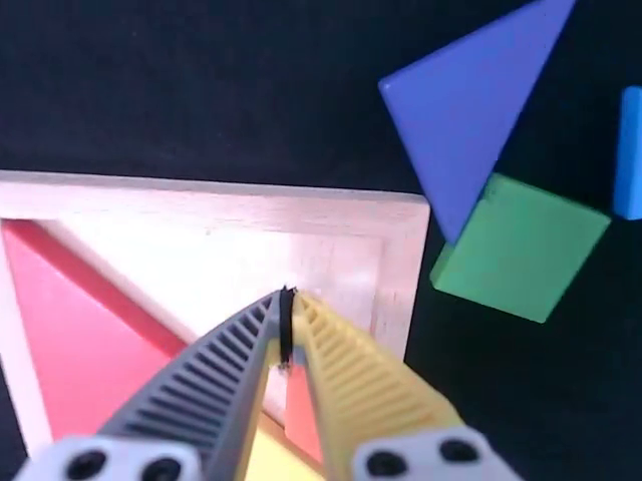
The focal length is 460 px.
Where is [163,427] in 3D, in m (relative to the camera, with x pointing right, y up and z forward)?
(-0.026, -0.034, 0.080)

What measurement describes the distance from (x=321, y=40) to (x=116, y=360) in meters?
0.11

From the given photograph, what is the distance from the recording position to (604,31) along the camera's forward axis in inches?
4.08

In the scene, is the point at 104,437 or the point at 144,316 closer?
the point at 104,437

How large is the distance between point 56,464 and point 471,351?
112 millimetres

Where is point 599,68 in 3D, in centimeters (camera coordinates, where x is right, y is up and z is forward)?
(6.8, 3.9, 10.7)

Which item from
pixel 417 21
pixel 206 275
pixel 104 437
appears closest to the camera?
pixel 104 437

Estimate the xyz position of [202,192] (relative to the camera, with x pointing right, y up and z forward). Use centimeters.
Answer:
(-2.8, 1.1, 11.8)

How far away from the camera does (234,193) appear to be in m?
0.12

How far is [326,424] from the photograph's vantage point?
3.27 inches

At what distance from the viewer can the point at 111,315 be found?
0.434ft

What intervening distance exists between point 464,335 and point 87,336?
4.41 inches

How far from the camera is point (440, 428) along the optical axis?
0.265 ft

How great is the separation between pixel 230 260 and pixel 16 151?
61mm

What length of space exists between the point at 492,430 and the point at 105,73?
0.514 ft

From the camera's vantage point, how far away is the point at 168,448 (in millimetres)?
71

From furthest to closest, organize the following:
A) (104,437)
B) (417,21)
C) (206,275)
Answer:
(206,275), (417,21), (104,437)

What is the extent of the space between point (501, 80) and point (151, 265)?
103mm

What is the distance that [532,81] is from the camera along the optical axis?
101 millimetres

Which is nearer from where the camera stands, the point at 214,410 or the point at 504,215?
the point at 214,410

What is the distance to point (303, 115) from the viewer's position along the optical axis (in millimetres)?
110

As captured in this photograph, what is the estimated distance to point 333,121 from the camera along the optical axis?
0.11 m

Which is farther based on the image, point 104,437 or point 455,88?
point 455,88
